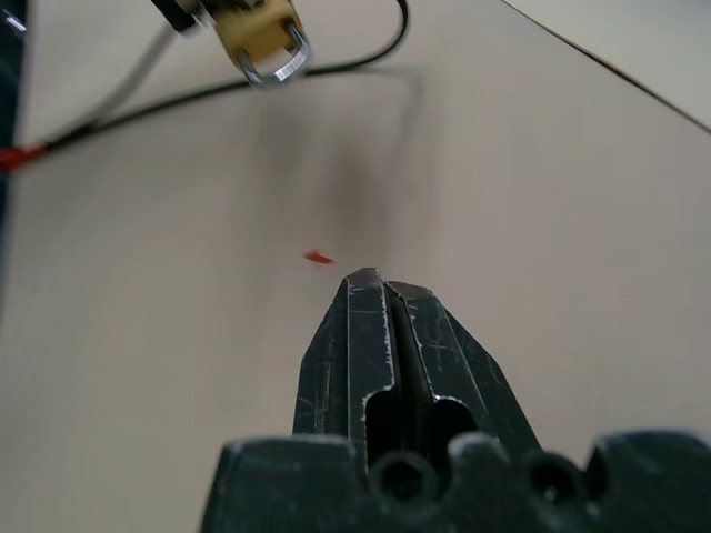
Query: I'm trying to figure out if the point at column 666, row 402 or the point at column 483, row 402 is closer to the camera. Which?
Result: the point at column 483, row 402
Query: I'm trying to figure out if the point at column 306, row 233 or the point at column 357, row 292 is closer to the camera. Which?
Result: the point at column 357, row 292
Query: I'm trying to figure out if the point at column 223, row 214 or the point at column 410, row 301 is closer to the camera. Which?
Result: the point at column 410, row 301
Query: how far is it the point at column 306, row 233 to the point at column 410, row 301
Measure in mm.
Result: 156 millimetres
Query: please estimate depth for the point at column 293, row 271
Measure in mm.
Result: 215 millimetres
